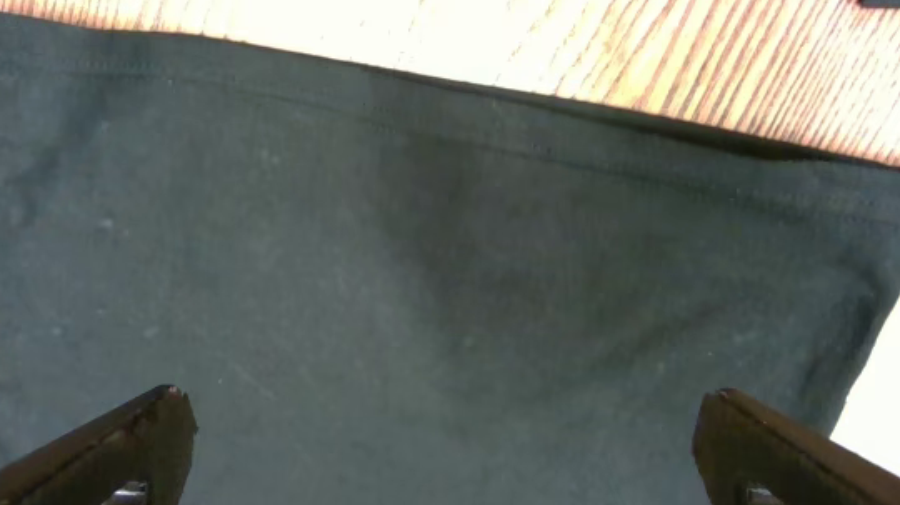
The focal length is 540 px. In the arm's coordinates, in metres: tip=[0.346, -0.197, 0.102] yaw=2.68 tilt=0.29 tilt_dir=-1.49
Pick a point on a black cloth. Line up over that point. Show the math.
Black cloth: pixel (445, 277)
Going straight down, the gripper lands at: (490, 260)
Gap right in the picture ≈ -0.017 m
Gap up in the picture ≈ -0.007 m
Picture right, in the arm's axes = (cos(yaw), sin(yaw)) = (cos(2.68), sin(2.68)) = (-0.895, 0.445)
Picture up, in the arm's axes = (-sin(yaw), cos(yaw)) = (-0.445, -0.895)
Move = gap right × picture right + gap up × picture up = -0.017 × (-0.895, 0.445) + (-0.007) × (-0.445, -0.895) = (0.018, -0.001) m
Goal = tip + move = (0.346, -0.197) + (0.018, -0.001) = (0.364, -0.198) m
Distance to move = √(0.018² + (-0.001)²) = 0.018 m
Lined up before the move (within 0.02 m)? 0.018 < 0.02, so yes
